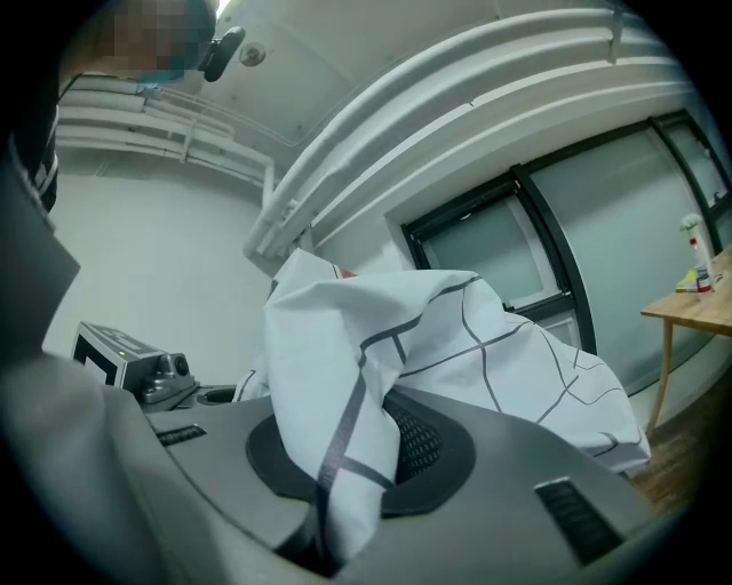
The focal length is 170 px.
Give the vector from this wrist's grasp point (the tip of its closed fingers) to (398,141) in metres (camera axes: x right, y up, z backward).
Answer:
(0.174, 0.829, -0.613)

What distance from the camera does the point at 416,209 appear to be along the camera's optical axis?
1103 millimetres

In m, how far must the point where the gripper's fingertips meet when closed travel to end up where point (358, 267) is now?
1.12

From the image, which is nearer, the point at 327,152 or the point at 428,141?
the point at 327,152

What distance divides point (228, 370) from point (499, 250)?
2006 millimetres

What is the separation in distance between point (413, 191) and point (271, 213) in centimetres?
91.3

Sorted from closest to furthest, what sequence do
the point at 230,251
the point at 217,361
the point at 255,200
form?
the point at 217,361
the point at 230,251
the point at 255,200

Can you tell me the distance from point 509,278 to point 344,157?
1.23 meters

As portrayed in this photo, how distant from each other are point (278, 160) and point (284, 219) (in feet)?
3.30

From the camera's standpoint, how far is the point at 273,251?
4.668 feet

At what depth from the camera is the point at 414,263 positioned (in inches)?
46.87

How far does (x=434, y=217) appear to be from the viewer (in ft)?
3.73

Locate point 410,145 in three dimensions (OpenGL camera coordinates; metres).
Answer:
(0.254, 0.843, -0.810)

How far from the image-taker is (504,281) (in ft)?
3.03

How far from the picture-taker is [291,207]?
130.8cm

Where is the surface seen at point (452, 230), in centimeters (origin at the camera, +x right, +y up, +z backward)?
(61.1, 43.3, -111.6)

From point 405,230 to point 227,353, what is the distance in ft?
5.25

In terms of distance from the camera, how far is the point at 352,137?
1152 mm

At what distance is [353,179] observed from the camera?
92.0cm

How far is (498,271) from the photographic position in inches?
37.30

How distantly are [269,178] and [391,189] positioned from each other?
1004mm

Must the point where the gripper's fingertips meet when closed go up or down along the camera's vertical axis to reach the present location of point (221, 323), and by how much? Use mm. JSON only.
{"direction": "down", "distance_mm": 188}

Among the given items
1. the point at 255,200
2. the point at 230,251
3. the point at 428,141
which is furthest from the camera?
the point at 255,200

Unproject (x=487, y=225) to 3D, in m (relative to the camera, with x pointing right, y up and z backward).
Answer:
(0.807, 0.435, -0.969)

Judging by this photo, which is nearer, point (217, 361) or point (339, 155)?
point (217, 361)

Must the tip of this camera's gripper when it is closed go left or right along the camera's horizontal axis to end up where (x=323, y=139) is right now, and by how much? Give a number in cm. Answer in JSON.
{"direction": "left", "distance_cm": 20.0}

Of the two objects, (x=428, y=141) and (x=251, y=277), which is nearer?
(x=428, y=141)
